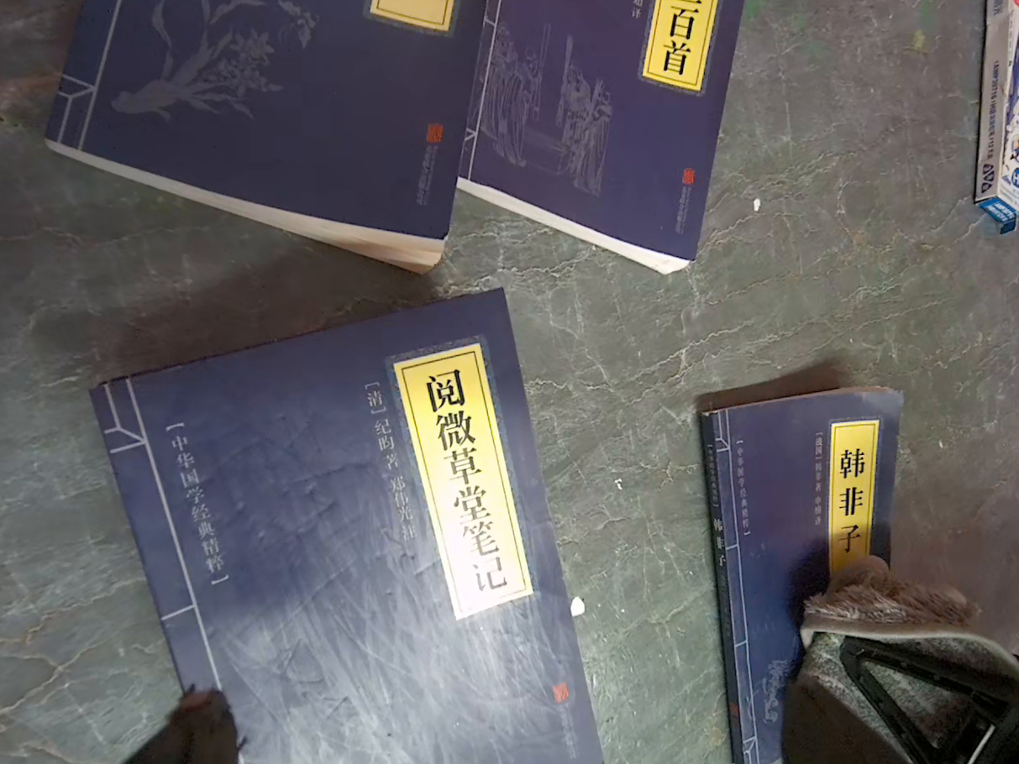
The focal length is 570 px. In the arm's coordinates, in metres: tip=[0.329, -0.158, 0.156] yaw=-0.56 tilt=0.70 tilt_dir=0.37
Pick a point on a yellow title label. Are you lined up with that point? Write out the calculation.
Yellow title label: pixel (452, 421)
Where the gripper would land if lowered straight down: (366, 578)
Offset right in the image ≈ 0.026 m
Offset up in the image ≈ 0.049 m
Image right, in the arm's axes = (cos(yaw), sin(yaw)) = (cos(-0.56), sin(-0.56)) = (0.847, -0.531)
Image up, in the arm's axes = (-sin(yaw), cos(yaw)) = (0.531, 0.847)
Move = offset right · image right + offset up · image up = 0.026 · (0.847, -0.531) + 0.049 · (0.531, 0.847) = (0.048, 0.028) m
Target = tip + move = (0.329, -0.158) + (0.048, 0.028) = (0.377, -0.130) m
Length of the move = √(0.048² + 0.028²) = 0.056 m
Lined up (within 0.02 m)? 0.056 ≥ 0.02, so no
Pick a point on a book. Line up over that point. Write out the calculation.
Book: pixel (328, 463)
Where the gripper would land if lowered straight down: (366, 578)
Offset right in the image ≈ -0.013 m
Offset up in the image ≈ 0.036 m
Image right, in the arm's axes = (cos(yaw), sin(yaw)) = (cos(-0.56), sin(-0.56)) = (0.847, -0.531)
Image up, in the arm's axes = (-sin(yaw), cos(yaw)) = (0.531, 0.847)
Move = offset right · image right + offset up · image up = -0.013 · (0.847, -0.531) + 0.036 · (0.531, 0.847) = (0.008, 0.037) m
Target = tip + move = (0.329, -0.158) + (0.008, 0.037) = (0.337, -0.121) m
Length of the move = √(0.008² + 0.037²) = 0.038 m
Lined up already (within 0.02 m)? 0.038 ≥ 0.02, so no
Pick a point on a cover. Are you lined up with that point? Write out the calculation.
Cover: pixel (267, 70)
Where the gripper would land if lowered straight down: (366, 578)
Offset right in the image ≈ -0.034 m
Offset up in the image ≈ 0.167 m
Image right, in the arm's axes = (cos(yaw), sin(yaw)) = (cos(-0.56), sin(-0.56)) = (0.847, -0.531)
Image up, in the arm's axes = (-sin(yaw), cos(yaw)) = (0.531, 0.847)
Move = offset right · image right + offset up · image up = -0.034 · (0.847, -0.531) + 0.167 · (0.531, 0.847) = (0.060, 0.160) m
Target = tip + move = (0.329, -0.158) + (0.060, 0.160) = (0.389, 0.002) m
Length of the move = √(0.060² + 0.160²) = 0.171 m
Lined up (within 0.02 m)? 0.171 ≥ 0.02, so no
